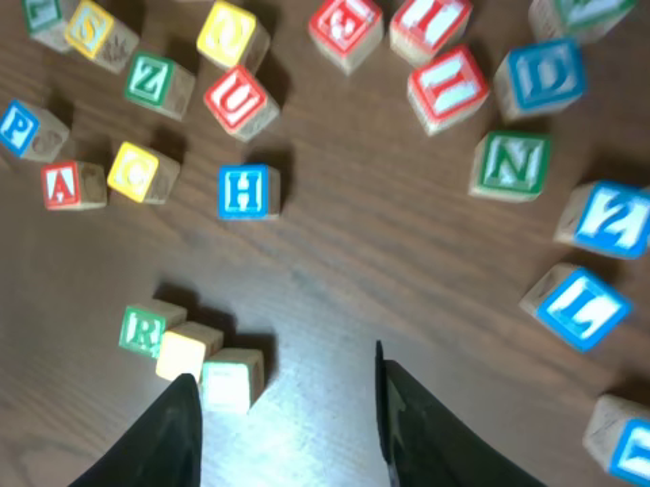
If a cloth is pulled across the picture starting from the right edge, which gets covered first: the blue block at (584, 309) or the yellow block at (229, 26)?
the blue block

Which direction, right or left in the image, do you nudge the blue block at (584, 309) to move it nearer the yellow block at (229, 26)?
left

